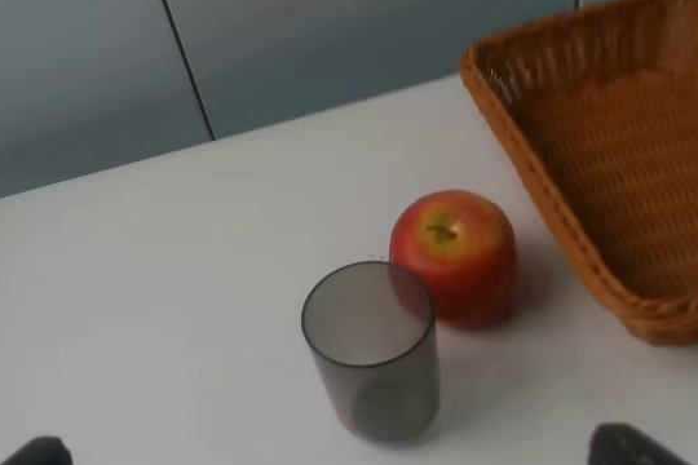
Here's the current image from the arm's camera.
> Which is nearer to the camera, would you say: the basket at <606, 137> or the cup at <372, 348>?
the cup
> With the gripper opened to 3 cm, will the cup at <372, 348> fit between the fingers?
no
> Measure the cup at <372, 348> for me, longest side. Report lengths in centimeters. Roughly is fine.
11 cm
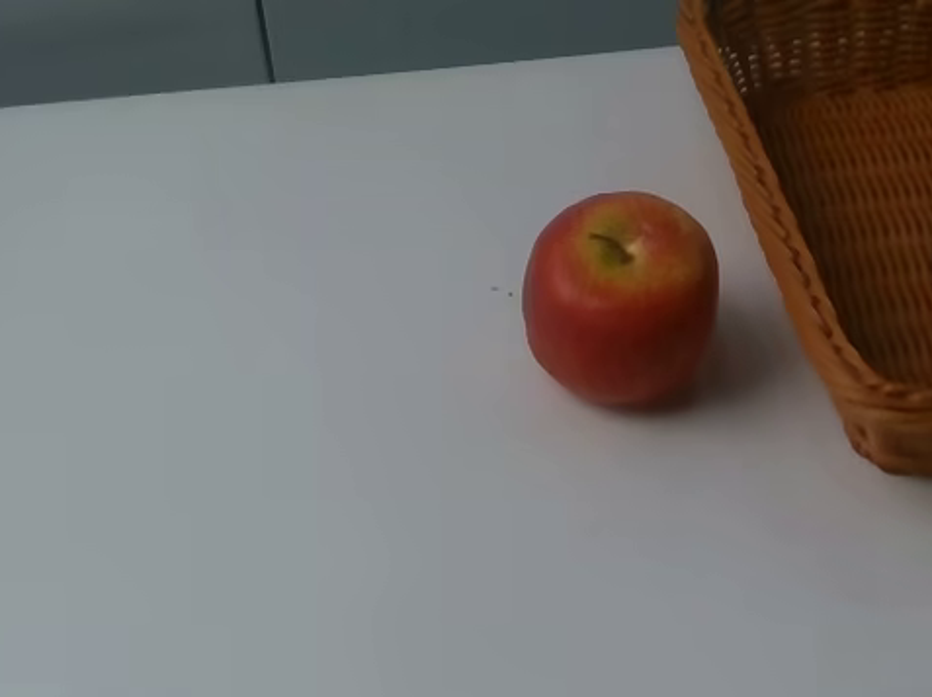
> With the gripper opened to 3.1 cm, will the red apple at <620, 295> fit between the fingers?
no
